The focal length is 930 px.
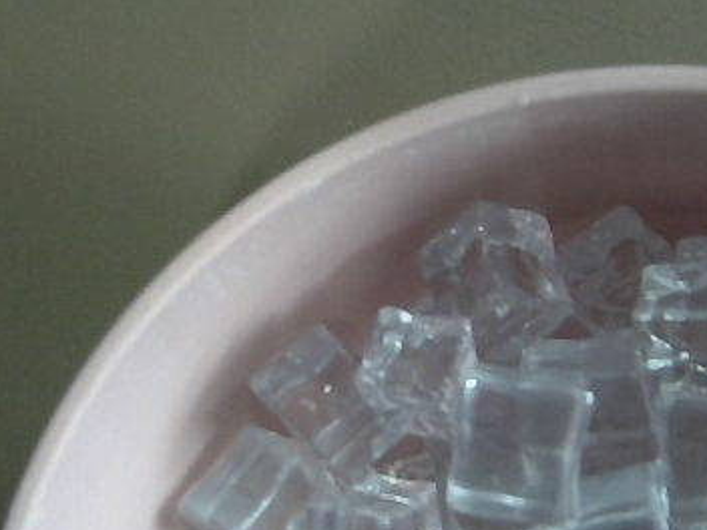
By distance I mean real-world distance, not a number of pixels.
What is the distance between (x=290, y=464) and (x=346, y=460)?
0.012 meters

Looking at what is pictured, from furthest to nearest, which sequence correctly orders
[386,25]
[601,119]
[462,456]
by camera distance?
[386,25], [462,456], [601,119]

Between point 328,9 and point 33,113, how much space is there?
0.257 ft

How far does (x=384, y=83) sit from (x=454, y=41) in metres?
0.020

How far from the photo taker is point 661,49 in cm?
22.8

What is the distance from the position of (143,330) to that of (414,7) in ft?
0.422

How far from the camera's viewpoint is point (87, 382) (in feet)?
0.445

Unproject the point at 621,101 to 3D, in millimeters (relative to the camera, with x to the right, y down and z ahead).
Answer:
(39, -24, 134)

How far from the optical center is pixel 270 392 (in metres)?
0.193

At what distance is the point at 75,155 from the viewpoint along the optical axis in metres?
0.236

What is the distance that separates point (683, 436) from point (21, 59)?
17.9cm

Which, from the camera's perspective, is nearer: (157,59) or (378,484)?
(378,484)

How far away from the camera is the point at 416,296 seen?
0.188m

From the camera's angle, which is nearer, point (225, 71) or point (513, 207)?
point (513, 207)

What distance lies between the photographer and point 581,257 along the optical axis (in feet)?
0.615

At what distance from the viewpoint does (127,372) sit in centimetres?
14.1

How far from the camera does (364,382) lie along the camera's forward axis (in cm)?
17.3

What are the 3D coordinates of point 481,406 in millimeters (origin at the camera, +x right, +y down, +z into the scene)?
(23, 25, 166)

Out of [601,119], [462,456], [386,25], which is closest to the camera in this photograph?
[601,119]

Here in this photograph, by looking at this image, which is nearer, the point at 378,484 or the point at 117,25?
the point at 378,484

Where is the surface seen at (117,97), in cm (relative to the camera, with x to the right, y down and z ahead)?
(-5.9, -4.2, 23.5)

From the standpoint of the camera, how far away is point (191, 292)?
0.139 metres
